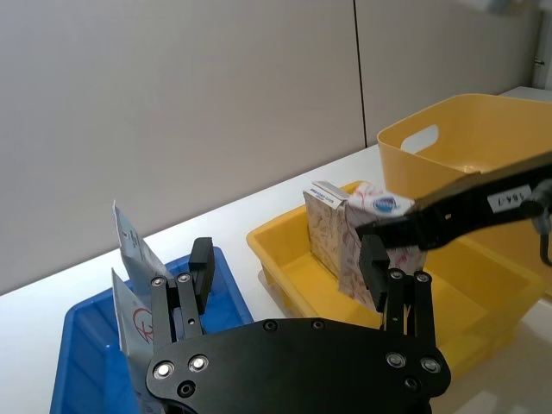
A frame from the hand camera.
Q1. point (401, 281) or point (134, 28) nearer to camera
A1. Point (401, 281).

Q2. point (530, 307) or point (527, 82) nearer to camera
A2. Point (530, 307).

Q3. Does point (131, 42) sit beyond the 7.5 inches mark from the camera?
A3. Yes.

Q4. Please report the distance between the lens and point (132, 94).
A4. 18.7 inches.

Q5. How far away from the viewer does point (76, 72) sit?
A5. 17.0 inches.

